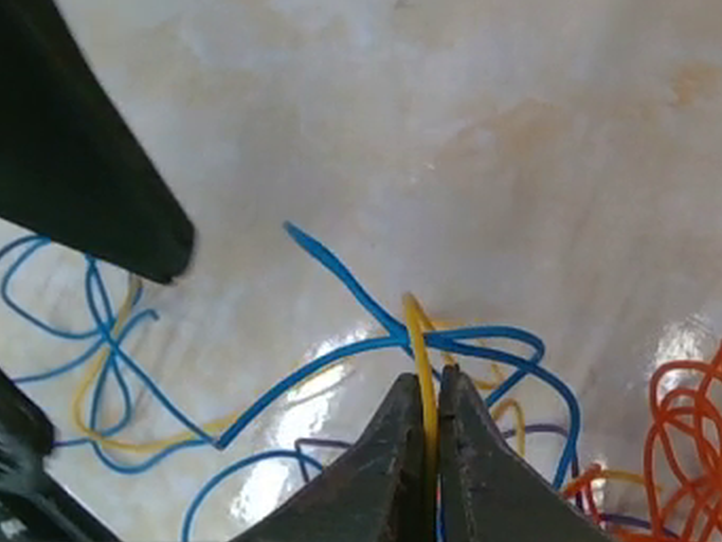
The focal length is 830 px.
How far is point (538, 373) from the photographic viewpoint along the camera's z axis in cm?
22.5

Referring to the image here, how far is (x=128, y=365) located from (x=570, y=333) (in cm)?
15.3

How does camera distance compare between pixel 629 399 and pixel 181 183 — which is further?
pixel 181 183

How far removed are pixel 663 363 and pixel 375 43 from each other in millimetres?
134

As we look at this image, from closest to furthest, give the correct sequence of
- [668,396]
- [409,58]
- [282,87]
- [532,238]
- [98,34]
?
[668,396], [532,238], [409,58], [282,87], [98,34]

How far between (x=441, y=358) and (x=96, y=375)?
0.422 ft

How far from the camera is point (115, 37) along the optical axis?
0.318 metres

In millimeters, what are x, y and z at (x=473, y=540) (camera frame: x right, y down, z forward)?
(10, 25, 75)

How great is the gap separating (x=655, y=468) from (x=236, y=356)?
0.135 meters

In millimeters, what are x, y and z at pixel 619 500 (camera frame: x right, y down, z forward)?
(67, 60, 210)

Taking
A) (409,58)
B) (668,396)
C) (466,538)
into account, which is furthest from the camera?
(409,58)

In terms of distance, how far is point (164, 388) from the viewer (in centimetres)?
28.3

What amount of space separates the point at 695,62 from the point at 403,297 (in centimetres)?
10.6

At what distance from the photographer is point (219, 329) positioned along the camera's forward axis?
0.277 m

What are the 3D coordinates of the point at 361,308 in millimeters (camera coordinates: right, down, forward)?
(1, 11, 254)

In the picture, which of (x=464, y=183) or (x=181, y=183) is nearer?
(x=464, y=183)

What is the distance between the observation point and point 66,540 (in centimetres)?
29.5

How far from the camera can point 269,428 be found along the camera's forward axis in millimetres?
262

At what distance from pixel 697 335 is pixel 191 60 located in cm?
19.5

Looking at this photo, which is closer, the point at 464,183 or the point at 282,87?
the point at 464,183

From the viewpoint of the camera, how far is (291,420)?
25.9cm

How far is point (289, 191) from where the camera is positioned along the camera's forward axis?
0.892ft

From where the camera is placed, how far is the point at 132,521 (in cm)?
28.1
